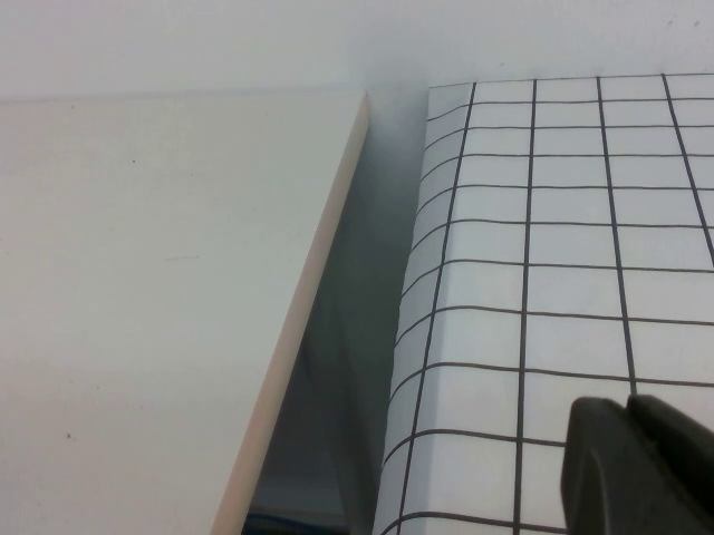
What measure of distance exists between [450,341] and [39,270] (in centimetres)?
30.6

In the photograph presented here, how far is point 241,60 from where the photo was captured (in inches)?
25.91

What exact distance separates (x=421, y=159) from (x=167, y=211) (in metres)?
0.277

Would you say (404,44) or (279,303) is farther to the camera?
(404,44)

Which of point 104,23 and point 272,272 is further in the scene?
point 104,23

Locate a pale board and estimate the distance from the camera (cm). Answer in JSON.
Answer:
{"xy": [156, 312], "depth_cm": 43.5}

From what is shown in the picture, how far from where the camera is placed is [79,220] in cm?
53.7

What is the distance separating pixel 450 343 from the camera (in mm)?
380

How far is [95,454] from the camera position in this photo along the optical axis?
34.9cm

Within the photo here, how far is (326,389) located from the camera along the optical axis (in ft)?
2.704

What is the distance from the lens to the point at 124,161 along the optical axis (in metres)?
0.609

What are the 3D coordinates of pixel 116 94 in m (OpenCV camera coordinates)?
(-0.257, -0.188, 0.716)

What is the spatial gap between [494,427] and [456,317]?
82 mm

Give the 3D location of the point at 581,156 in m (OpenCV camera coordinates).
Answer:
(0.170, -0.087, 0.511)

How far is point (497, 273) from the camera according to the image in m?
0.420

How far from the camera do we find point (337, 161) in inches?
22.29

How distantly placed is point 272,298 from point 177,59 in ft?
1.161

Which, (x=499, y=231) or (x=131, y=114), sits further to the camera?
(x=131, y=114)
